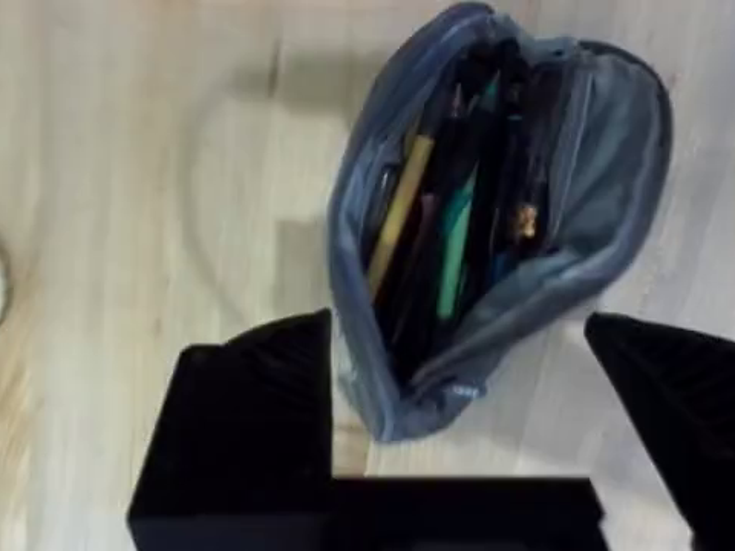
Operator: The bag @ x=499, y=216 closer than 60cm to the lens? (Y/N)
Robot: Y
Operator: Distance of the pens @ x=438, y=230 from camera < 18cm? (Y/N)
Robot: N
Operator: Which lies at a shorter distance from the camera: the surface at x=660, y=129 or the surface at x=89, y=429? Tell me briefly.
Robot: Going with the surface at x=660, y=129.
Operator: At what distance from the camera does the surface at x=415, y=228 appear? Tell me briefly.
Robot: Maybe 28.9cm.
